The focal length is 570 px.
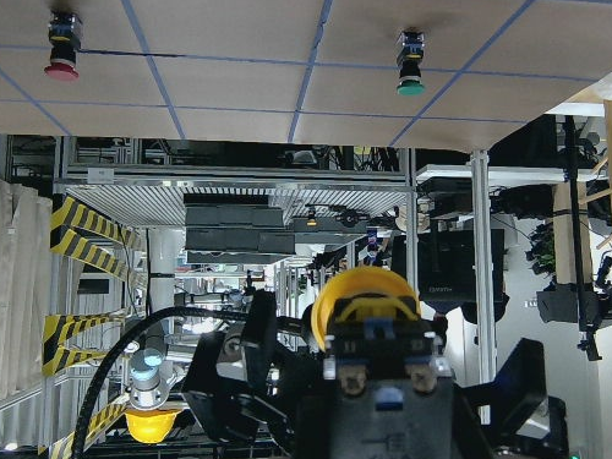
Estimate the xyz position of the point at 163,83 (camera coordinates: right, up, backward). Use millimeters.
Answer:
(-238, 245, -965)

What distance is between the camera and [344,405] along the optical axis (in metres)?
0.138

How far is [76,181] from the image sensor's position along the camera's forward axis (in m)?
1.921

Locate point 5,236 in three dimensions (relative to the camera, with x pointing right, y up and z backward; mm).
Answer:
(-1587, -38, -3094)

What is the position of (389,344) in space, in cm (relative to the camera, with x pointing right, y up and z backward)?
(2.2, -3.1, -15.1)

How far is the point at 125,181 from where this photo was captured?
1.935 metres

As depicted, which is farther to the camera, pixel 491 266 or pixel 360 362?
pixel 491 266

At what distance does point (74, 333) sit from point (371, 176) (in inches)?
47.46

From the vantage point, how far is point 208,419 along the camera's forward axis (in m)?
0.225

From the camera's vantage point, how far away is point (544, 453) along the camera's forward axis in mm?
124

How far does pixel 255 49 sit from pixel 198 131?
45.7 cm

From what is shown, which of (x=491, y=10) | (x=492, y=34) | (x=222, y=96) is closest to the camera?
(x=491, y=10)

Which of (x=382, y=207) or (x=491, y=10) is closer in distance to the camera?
(x=491, y=10)

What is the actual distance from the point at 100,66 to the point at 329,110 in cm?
41.9

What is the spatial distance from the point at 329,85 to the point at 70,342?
180.8 cm

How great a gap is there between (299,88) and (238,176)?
99.1 cm

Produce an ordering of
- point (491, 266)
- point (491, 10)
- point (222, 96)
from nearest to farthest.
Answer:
point (491, 10), point (222, 96), point (491, 266)

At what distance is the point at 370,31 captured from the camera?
760mm

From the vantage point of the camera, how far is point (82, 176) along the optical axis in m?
1.924

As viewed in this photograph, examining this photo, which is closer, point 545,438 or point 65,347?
point 545,438

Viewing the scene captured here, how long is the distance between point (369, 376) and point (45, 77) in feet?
3.144

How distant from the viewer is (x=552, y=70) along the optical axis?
2.906ft

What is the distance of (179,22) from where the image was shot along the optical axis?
2.448 ft
